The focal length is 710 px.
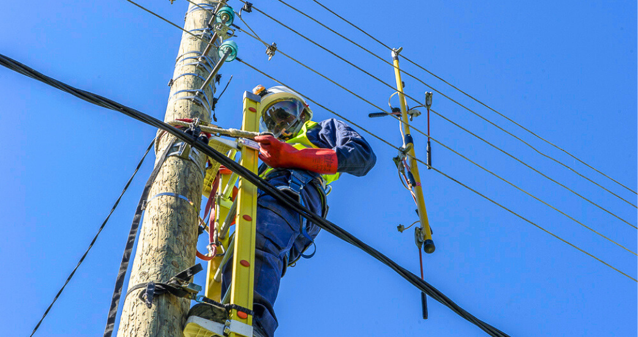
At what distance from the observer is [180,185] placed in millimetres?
4027

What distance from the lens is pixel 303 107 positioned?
540 centimetres

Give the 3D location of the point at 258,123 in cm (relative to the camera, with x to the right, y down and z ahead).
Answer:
(-39, -29, 455)

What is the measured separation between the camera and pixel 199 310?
3426 millimetres

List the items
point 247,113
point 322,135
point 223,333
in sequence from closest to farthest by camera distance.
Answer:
point 223,333 → point 247,113 → point 322,135

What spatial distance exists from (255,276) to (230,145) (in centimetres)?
81

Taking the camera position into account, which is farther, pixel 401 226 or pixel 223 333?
pixel 401 226

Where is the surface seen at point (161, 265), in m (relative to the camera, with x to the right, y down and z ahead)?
(-0.80, 0.49, 3.58)

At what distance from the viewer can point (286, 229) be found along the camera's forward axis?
4352 millimetres

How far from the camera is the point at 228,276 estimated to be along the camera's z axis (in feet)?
13.4

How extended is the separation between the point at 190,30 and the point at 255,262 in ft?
6.85

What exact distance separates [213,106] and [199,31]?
57cm

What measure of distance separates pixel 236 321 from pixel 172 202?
0.89 metres

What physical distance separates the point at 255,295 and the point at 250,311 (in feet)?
1.46

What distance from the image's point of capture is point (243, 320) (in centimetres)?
336

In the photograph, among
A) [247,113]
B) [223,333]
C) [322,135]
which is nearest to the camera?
[223,333]

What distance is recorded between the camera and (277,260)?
166 inches

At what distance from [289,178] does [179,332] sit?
1543mm

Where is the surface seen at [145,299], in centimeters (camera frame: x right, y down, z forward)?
(-84, 63, 341)

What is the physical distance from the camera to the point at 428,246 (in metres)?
5.24

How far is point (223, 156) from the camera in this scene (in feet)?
12.2

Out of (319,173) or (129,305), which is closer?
(129,305)
